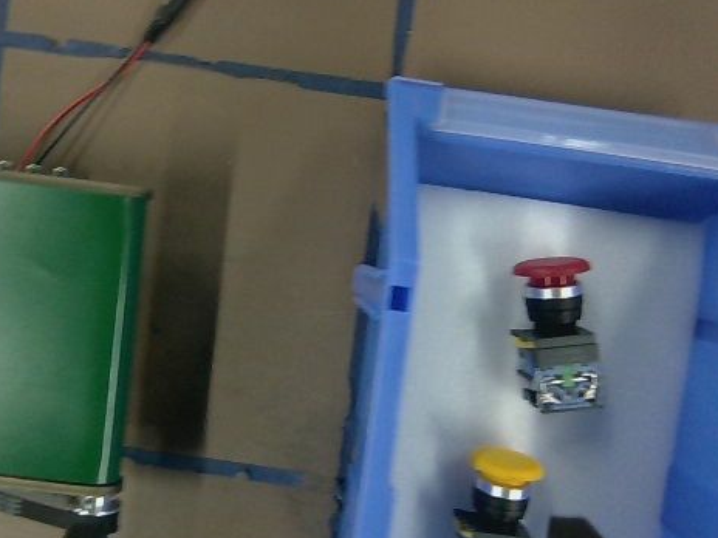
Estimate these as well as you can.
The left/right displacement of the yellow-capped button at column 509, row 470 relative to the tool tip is 13 centimeters right.
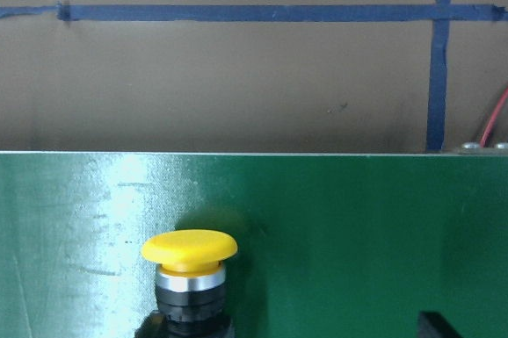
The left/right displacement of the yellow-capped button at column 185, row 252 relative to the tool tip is 4 centimeters left.
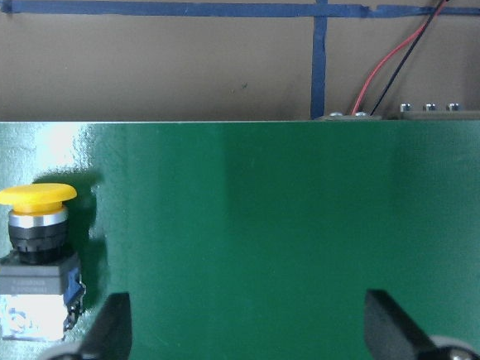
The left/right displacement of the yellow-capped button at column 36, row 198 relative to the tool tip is 11 centimeters left.
